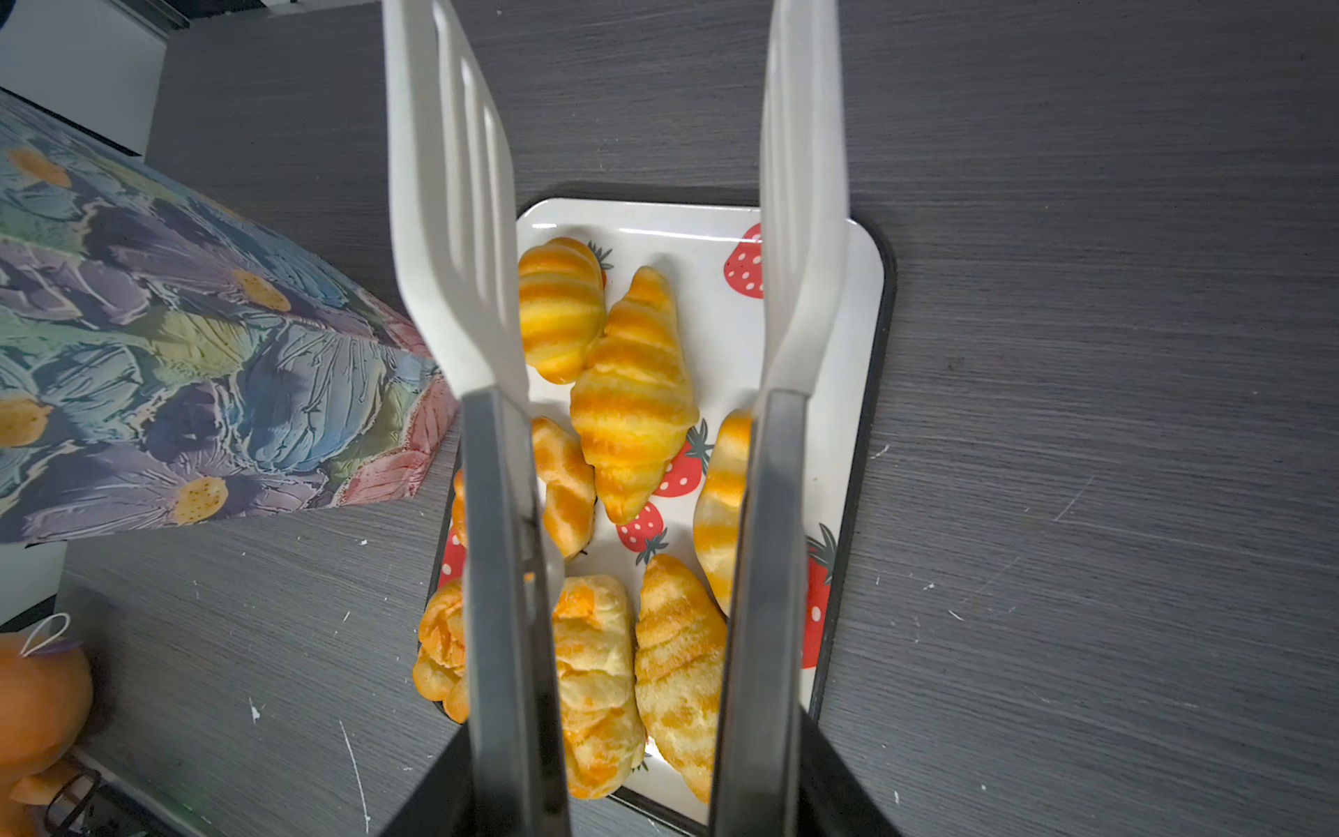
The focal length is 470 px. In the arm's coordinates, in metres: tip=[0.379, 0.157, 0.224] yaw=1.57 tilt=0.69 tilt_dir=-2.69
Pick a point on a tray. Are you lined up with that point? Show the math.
Tray: pixel (685, 239)
Going straight down, the gripper lands at: (634, 691)
Error right in the image ≈ -0.033 m, ignoring height (the point only appears right of the landing spot because of the viewpoint)
Error up in the image ≈ 0.196 m
Image right, in the arm's axes = (cos(yaw), sin(yaw)) = (cos(1.57), sin(1.57)) = (0.001, 1.000)
Image up, in the arm's axes = (-sin(yaw), cos(yaw)) = (-1.000, 0.001)
Move = error right × image right + error up × image up = -0.033 × (0.001, 1.000) + 0.196 × (-1.000, 0.001) = (-0.196, -0.033) m
Target = tip + move = (0.379, 0.157) + (-0.196, -0.033) = (0.183, 0.124) m
Length of the move = √((-0.196)² + (-0.033)²) = 0.199 m
Lined up (within 0.02 m)? 0.199 ≥ 0.02, so no
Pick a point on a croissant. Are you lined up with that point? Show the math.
Croissant: pixel (634, 411)
Going straight down, the gripper lands at: (634, 691)
Error right in the image ≈ -0.055 m
Error up in the image ≈ 0.082 m
Image right, in the arm's axes = (cos(yaw), sin(yaw)) = (cos(1.57), sin(1.57)) = (0.001, 1.000)
Image up, in the arm's axes = (-sin(yaw), cos(yaw)) = (-1.000, 0.001)
Move = error right × image right + error up × image up = -0.055 × (0.001, 1.000) + 0.082 × (-1.000, 0.001) = (-0.082, -0.055) m
Target = tip + move = (0.379, 0.157) + (-0.082, -0.055) = (0.297, 0.102) m
Length of the move = √((-0.082)² + (-0.055)²) = 0.099 m
Lined up (within 0.02 m)? 0.099 ≥ 0.02, so no
